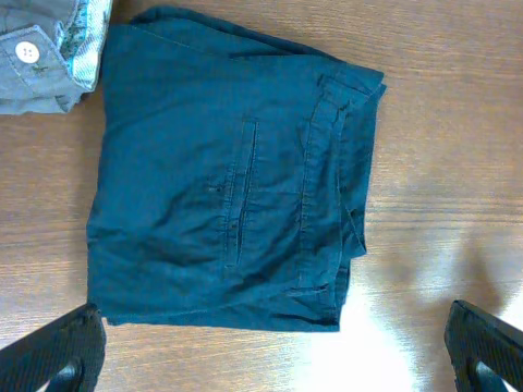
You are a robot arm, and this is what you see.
[request] How close are the fingertips to the dark navy denim garment at (227, 221), distance-wise? [cm] A rough figure will do. Return JSON.
[reply] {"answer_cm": 23}
